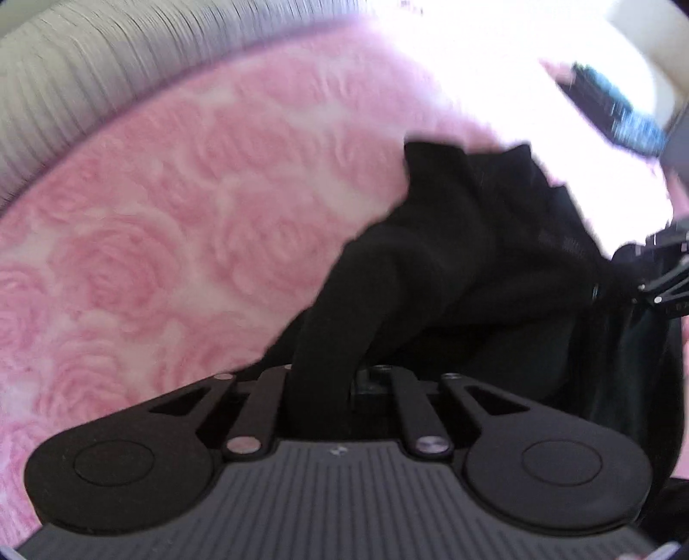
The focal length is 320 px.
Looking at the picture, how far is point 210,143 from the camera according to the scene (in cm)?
27.0

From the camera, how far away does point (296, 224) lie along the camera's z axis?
0.252 m

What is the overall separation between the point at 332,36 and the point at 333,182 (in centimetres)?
32.0

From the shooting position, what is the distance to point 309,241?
0.813ft

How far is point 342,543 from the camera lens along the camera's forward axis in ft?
0.118

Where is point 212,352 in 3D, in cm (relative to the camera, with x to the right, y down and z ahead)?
(-8.7, 5.0, 19.9)

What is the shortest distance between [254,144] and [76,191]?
0.186 metres

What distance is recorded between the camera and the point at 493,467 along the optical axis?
4.9 cm

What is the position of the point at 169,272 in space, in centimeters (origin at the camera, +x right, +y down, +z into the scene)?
(-12.9, -0.4, 21.5)

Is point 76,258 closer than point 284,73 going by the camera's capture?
Yes

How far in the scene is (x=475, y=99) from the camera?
1.297 feet

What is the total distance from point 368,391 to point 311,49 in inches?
18.03

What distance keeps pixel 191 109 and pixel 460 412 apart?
14.05 inches

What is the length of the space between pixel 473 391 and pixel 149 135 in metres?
0.341

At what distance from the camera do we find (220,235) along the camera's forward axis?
235 mm

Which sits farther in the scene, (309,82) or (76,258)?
(309,82)

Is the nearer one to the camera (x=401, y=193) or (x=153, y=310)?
(x=153, y=310)

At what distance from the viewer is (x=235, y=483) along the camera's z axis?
4.7 centimetres

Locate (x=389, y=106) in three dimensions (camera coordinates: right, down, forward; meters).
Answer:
(0.056, -0.205, 0.341)

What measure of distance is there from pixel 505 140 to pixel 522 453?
423 millimetres

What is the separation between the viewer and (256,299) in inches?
8.68
